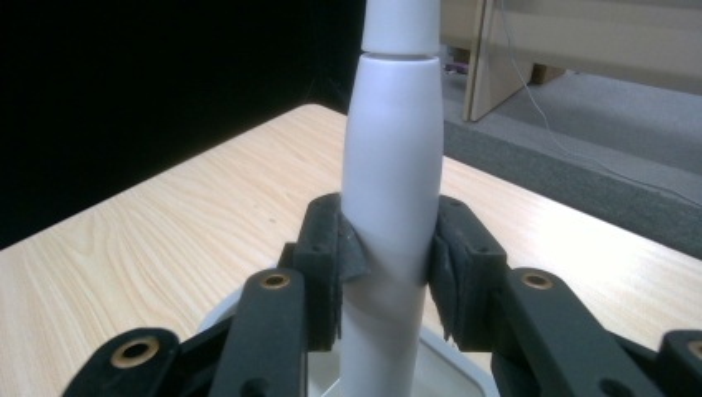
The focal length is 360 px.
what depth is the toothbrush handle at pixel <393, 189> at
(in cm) 8.3 centimeters
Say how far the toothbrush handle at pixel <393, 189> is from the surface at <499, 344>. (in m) 0.039 meters
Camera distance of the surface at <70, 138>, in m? 0.578 meters
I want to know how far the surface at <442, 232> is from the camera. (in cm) 9.0 centimeters
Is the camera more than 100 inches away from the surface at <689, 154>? nope
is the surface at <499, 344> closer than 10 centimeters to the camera yep
